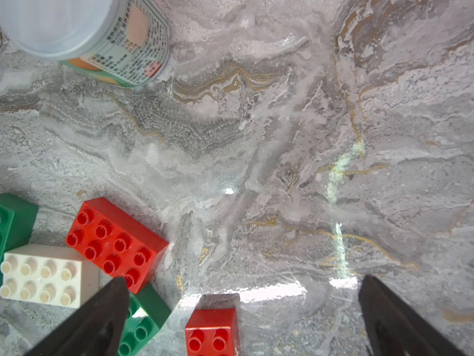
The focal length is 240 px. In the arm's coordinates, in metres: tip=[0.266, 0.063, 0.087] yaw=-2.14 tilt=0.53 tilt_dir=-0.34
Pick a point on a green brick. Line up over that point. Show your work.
Green brick: at (3, 214)
Where the gripper would land: (257, 236)
Gap right in the picture ≈ -0.185 m
Gap up in the picture ≈ 0.012 m
Picture right, in the arm's axes = (cos(yaw), sin(yaw)) = (cos(-2.14), sin(-2.14)) = (-0.539, -0.842)
Picture up, in the arm's axes = (-sin(yaw), cos(yaw)) = (0.842, -0.539)
Move = gap right · picture right + gap up · picture up = -0.185 · (-0.539, -0.842) + 0.012 · (0.842, -0.539) = (0.110, 0.149) m
New position = tip + move = (0.266, 0.063) + (0.110, 0.149) = (0.376, 0.212) m
Length of the move = √(0.110² + 0.149²) = 0.185 m
Already lined up (within 0.02 m)? 0.185 ≥ 0.02, so no
